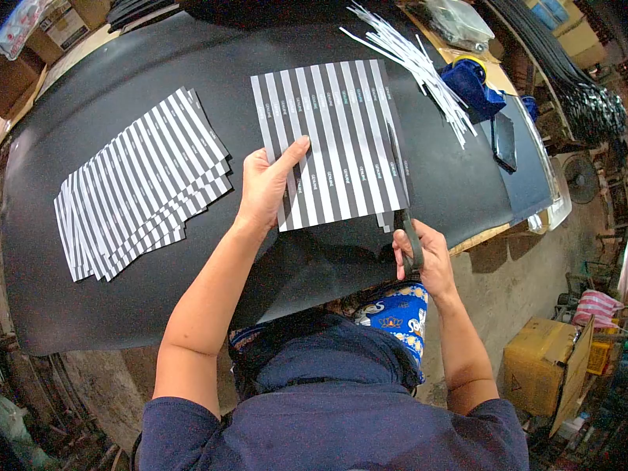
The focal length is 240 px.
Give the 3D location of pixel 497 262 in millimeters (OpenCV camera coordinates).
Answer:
(1234, 186, 1268)

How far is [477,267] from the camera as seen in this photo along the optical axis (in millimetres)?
1246

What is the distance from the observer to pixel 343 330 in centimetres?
41.5

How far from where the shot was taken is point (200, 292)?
0.867 ft

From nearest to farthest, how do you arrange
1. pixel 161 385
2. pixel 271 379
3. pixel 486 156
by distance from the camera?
pixel 161 385
pixel 271 379
pixel 486 156

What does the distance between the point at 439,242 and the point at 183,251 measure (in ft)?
1.19

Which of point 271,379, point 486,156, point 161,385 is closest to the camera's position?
point 161,385

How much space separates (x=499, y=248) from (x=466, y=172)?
132.3cm

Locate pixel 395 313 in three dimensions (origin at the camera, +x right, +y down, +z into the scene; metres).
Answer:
(0.168, 0.162, 0.461)

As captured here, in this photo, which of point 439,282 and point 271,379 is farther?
point 271,379

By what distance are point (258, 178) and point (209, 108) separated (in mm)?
216

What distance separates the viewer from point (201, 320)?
0.26m

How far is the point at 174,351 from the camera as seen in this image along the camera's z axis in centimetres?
24.8

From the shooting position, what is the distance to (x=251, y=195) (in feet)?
0.86

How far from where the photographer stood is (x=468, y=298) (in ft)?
4.02

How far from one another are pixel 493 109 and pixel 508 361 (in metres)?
1.76

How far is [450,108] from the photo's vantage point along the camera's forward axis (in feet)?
1.31

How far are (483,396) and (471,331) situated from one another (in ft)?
0.34

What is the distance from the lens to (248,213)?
0.26 meters

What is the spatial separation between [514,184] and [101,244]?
2.850 ft

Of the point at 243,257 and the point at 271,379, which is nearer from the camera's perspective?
the point at 243,257

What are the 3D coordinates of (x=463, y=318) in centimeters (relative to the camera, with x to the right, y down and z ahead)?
(20.2, 11.2, 26.7)
